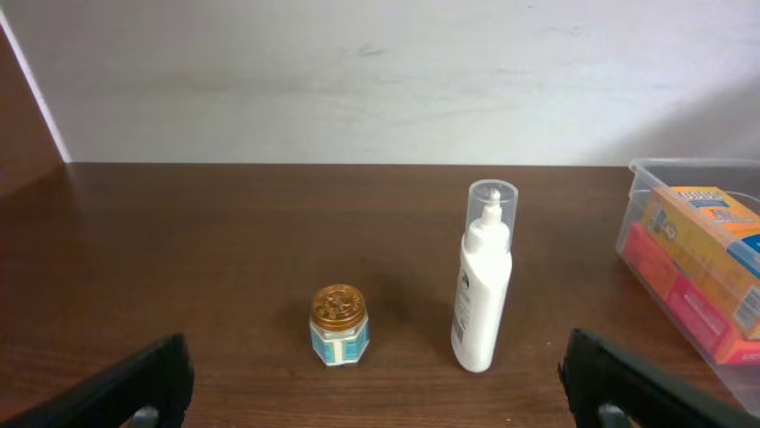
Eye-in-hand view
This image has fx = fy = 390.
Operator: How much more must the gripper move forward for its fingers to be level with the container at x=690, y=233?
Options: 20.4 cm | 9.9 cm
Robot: 20.4 cm
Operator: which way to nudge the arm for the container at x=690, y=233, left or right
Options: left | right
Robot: right
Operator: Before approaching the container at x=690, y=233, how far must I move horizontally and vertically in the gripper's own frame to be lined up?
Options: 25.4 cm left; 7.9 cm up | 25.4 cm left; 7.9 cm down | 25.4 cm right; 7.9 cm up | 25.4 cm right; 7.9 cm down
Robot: 25.4 cm right; 7.9 cm down
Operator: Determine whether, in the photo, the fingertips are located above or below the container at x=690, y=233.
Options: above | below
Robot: below
